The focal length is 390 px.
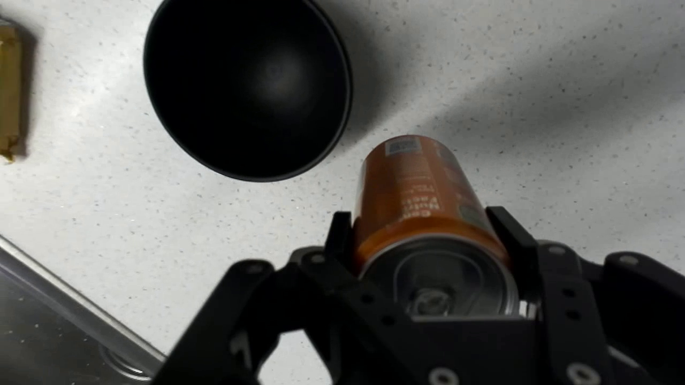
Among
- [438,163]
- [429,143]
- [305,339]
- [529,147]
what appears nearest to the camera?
[438,163]

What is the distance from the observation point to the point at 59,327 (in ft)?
1.391

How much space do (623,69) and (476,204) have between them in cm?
19.9

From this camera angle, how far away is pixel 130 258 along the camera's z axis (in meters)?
0.369

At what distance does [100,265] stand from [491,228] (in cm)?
37.6

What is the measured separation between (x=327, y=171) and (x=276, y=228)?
0.072m

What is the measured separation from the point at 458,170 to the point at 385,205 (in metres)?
0.050

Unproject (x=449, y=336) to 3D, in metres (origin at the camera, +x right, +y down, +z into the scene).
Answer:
(0.024, 0.033, 0.091)

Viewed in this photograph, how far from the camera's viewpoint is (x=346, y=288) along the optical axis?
10.1 centimetres

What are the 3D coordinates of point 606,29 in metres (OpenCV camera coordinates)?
(0.168, -0.106, 0.254)

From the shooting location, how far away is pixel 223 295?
0.344ft

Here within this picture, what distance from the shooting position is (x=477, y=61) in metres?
0.268

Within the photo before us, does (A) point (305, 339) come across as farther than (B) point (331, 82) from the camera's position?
Yes

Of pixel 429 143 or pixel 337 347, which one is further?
pixel 429 143

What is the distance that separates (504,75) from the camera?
270 mm

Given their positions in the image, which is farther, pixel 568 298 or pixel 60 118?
pixel 60 118

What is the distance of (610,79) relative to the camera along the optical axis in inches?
10.54

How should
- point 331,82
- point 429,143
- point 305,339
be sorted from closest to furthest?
1. point 429,143
2. point 331,82
3. point 305,339

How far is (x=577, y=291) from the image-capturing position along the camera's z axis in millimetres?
97

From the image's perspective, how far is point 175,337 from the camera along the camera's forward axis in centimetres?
41.5

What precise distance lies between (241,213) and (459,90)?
7.94 inches

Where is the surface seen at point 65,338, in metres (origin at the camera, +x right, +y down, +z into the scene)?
(-0.307, 0.160, 0.431)

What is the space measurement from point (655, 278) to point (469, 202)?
0.192 feet
